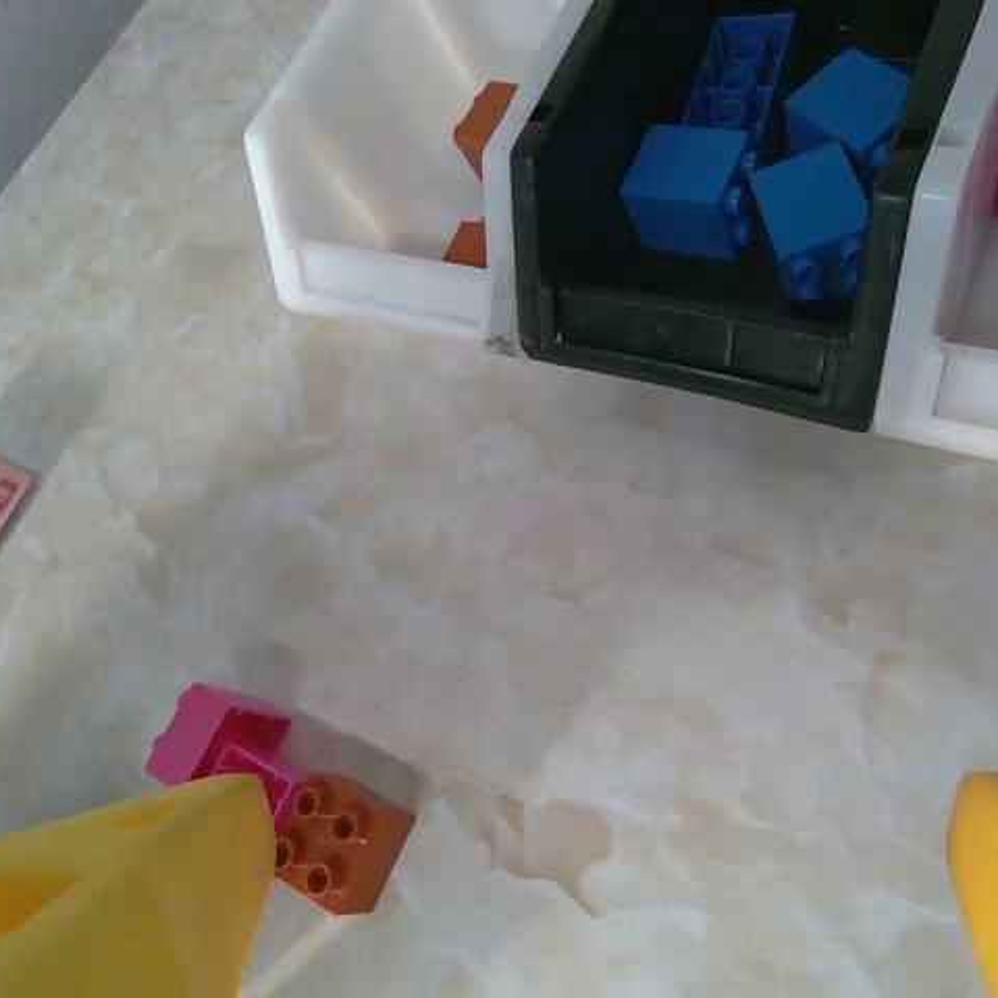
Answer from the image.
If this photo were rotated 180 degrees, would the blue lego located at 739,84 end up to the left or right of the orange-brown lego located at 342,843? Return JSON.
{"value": "left"}
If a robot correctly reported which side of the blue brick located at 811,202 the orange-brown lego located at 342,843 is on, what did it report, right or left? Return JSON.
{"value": "left"}
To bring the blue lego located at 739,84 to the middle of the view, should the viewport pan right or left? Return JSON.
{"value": "right"}
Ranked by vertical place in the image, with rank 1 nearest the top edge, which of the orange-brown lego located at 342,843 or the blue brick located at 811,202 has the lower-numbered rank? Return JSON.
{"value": "the blue brick"}
